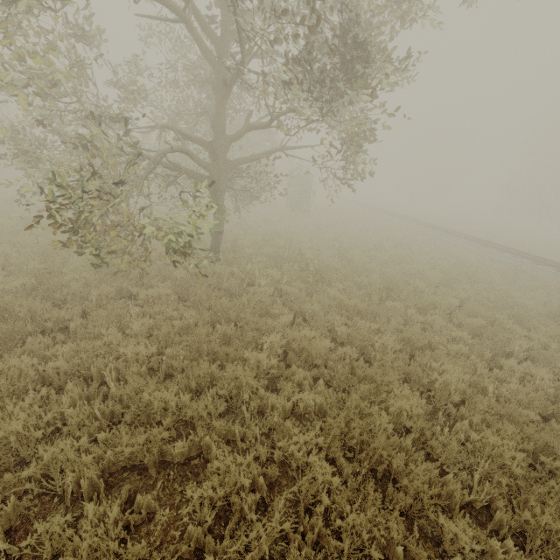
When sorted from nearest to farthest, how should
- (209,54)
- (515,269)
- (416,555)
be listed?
1. (416,555)
2. (209,54)
3. (515,269)

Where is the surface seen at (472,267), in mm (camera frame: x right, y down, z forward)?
(9759, -645, 14227)

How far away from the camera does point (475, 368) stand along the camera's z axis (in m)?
6.36

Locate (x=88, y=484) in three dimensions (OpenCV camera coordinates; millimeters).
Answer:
(-2103, 2247, 3080)

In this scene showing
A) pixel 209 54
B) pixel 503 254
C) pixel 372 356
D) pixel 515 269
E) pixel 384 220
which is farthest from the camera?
pixel 384 220

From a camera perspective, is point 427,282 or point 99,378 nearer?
point 99,378

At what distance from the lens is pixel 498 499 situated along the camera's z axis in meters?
3.65

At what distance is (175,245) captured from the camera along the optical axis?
532 cm

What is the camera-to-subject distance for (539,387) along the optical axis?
19.3ft

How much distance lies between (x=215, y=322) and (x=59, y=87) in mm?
5271

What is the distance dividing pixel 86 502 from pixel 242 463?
5.61ft

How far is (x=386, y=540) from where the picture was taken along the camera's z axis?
3.01 meters

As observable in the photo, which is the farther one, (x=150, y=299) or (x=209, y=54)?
(x=209, y=54)

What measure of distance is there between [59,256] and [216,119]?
6.02 m

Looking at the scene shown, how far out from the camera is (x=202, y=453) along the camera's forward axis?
3803mm

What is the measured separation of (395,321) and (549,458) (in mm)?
4051

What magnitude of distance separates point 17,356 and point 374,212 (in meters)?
33.6

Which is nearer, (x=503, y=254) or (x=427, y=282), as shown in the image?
(x=427, y=282)

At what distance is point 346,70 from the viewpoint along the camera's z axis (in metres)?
5.95

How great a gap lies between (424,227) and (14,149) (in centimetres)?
2702

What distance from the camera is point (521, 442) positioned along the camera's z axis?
4.51m

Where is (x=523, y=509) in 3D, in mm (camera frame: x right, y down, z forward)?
(3002, 2829, 3449)

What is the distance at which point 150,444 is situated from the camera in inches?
132
